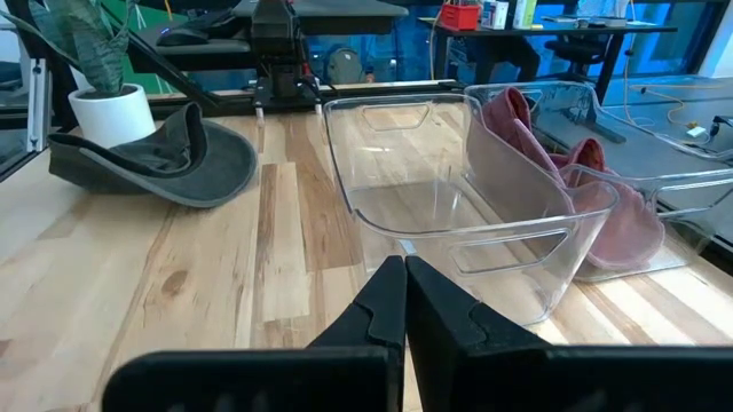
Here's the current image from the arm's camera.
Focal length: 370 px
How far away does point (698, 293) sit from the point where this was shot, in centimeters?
Approximately 30.5 centimeters
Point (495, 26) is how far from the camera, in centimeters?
Approximately 240.5 centimeters
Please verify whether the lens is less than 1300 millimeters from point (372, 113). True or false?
True
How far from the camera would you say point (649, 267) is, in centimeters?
Approximately 33.1 centimeters
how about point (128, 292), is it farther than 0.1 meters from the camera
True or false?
True
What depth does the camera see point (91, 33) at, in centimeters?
Approximately 47.3 centimeters
